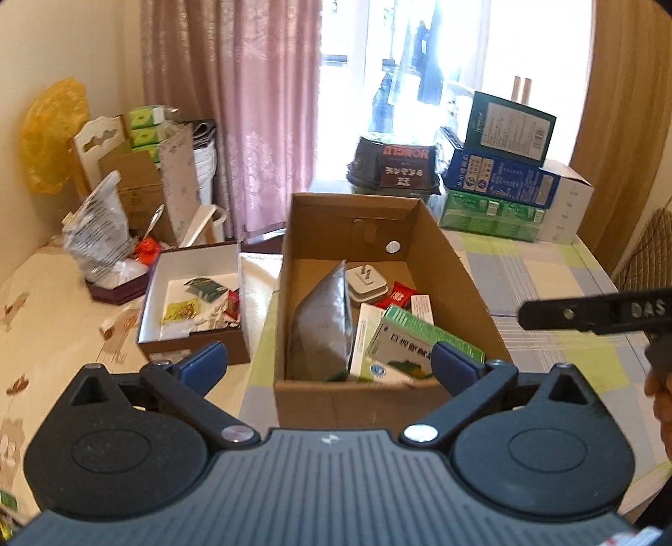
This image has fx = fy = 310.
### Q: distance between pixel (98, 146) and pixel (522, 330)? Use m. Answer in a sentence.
The vector from pixel (98, 146) to pixel (522, 330) has a length of 1.477 m.

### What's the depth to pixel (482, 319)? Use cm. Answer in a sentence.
The range from the camera to pixel (482, 319) is 29.4 cm.

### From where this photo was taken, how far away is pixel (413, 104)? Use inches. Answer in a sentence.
Measured from the camera, pixel (413, 104) is 69.3 in away.

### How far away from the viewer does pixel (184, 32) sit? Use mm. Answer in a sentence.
The depth of pixel (184, 32) is 1162 mm.

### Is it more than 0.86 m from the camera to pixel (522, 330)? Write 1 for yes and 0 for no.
0

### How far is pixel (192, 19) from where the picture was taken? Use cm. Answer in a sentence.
The range from the camera to pixel (192, 19) is 111.6 cm.

